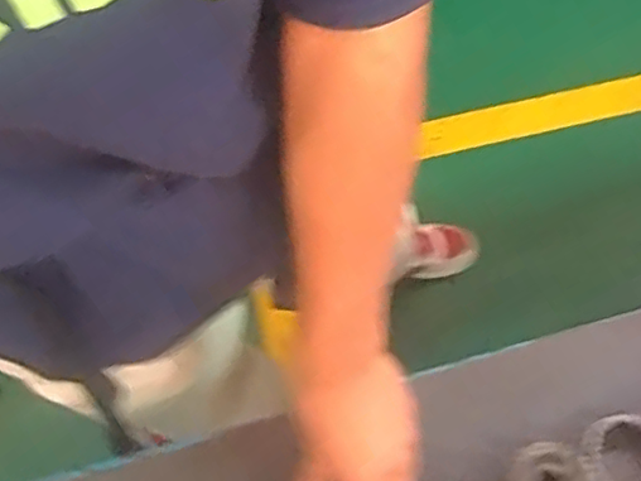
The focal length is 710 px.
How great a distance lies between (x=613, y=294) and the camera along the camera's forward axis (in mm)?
1408

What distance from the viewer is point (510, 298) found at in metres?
1.434

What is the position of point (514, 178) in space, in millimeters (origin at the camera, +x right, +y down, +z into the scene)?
(430, -140, 1550)

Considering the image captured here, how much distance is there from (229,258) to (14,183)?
0.553 feet

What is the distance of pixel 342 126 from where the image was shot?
35.3 centimetres

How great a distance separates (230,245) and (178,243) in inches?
1.41

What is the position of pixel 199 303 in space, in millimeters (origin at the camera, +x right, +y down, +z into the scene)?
(-81, 41, 495)

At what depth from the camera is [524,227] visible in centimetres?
150.1

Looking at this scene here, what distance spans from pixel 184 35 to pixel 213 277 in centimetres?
23.0

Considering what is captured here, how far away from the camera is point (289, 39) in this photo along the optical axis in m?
0.350

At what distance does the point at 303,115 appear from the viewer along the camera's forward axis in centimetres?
36.8

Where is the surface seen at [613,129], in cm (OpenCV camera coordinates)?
(66.0, -25.2, 155.6)

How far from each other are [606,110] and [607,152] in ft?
0.306

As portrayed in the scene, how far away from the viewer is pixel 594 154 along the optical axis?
1.537 meters

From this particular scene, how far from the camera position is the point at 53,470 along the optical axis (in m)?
0.580

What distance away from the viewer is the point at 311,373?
0.470 m

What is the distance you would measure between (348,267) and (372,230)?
1.45 inches

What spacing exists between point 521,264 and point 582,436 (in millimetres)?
942
